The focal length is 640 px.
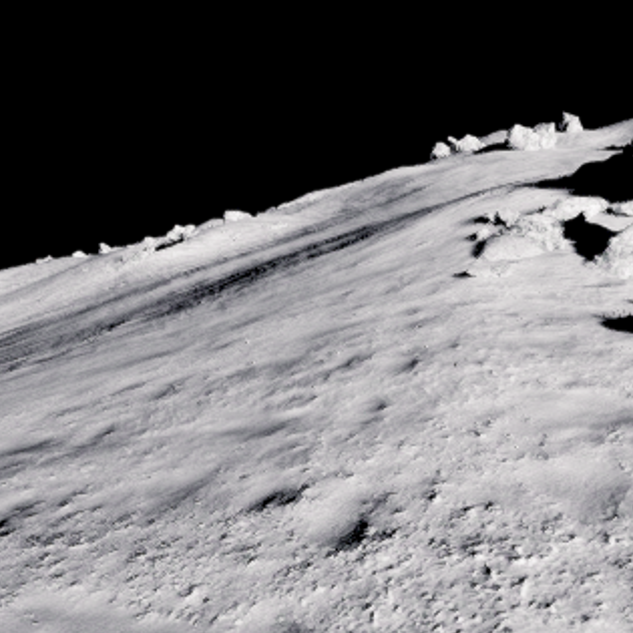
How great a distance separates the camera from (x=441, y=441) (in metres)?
6.81

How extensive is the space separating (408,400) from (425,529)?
9.32 ft

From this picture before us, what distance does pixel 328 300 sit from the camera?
47.3 feet

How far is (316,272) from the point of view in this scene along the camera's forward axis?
18.5m

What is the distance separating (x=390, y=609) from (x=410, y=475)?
192 cm

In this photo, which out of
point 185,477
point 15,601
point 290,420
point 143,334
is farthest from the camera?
point 143,334

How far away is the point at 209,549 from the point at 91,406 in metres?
5.89

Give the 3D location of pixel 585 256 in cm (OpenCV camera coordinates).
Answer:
(569, -115, 1437)

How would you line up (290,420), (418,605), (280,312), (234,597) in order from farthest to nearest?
(280,312)
(290,420)
(234,597)
(418,605)

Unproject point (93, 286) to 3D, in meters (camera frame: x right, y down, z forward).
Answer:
(-15.37, -1.80, 44.10)

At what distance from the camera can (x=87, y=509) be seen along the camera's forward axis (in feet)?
22.1

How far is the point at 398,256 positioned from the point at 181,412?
369 inches

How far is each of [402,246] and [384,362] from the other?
918cm

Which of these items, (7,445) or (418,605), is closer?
(418,605)

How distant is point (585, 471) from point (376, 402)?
9.35ft

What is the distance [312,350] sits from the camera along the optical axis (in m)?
11.0

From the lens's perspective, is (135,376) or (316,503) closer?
(316,503)

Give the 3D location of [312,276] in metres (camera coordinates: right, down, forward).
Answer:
(-0.16, -0.97, 18.06)

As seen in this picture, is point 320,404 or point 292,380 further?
point 292,380

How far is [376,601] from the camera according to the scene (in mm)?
4525

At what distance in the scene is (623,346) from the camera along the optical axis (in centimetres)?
930

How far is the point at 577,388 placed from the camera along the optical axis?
7846 mm

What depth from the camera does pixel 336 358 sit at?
405 inches
